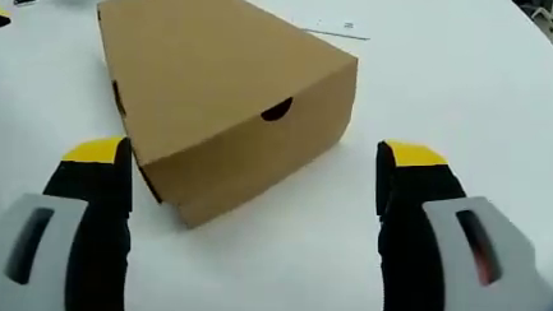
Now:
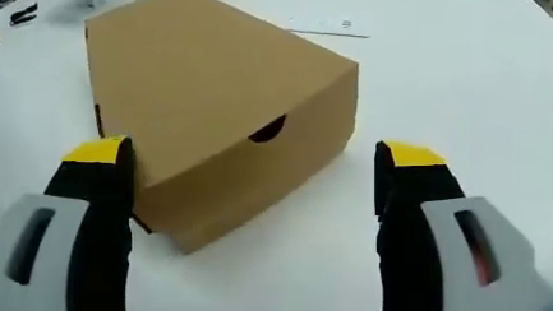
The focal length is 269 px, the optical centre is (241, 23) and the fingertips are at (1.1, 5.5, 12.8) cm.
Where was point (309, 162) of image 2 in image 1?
[308, 148]
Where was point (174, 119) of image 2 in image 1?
[185, 99]
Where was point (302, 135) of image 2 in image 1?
[300, 123]
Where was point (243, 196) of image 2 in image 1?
[245, 176]
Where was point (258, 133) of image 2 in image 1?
[267, 112]
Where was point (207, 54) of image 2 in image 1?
[217, 41]
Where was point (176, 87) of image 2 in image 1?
[188, 70]
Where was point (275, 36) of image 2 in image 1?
[280, 29]
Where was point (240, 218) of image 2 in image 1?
[242, 197]
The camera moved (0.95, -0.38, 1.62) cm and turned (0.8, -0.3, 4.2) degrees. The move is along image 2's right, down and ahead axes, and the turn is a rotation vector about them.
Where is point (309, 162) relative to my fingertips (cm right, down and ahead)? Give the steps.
In image 1: (308, 148)
Lens distortion: too large to triangulate
Depth by eye: about 16.2 cm
Right of the camera: about 4.7 cm
Down from the camera: about 9.6 cm
Offset = (right, down, depth) - fingertips = (4.7, 9.6, 16.2) - (1.1, 5.5, 12.8) = (3.6, 4.1, 3.4) cm
Would the fingertips close on that exact spot? no
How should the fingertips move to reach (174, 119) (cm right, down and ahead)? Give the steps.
In image 1: (185, 99)
Lens distortion: too large to triangulate
Depth by eye: about 13.8 cm
Right of the camera: about -3.7 cm
Down from the camera: about 5.3 cm
Offset = (right, down, depth) - fingertips = (-3.7, 5.3, 13.8) - (1.1, 5.5, 12.8) = (-4.8, -0.2, 1.0) cm
Would the fingertips close on that exact spot? maybe
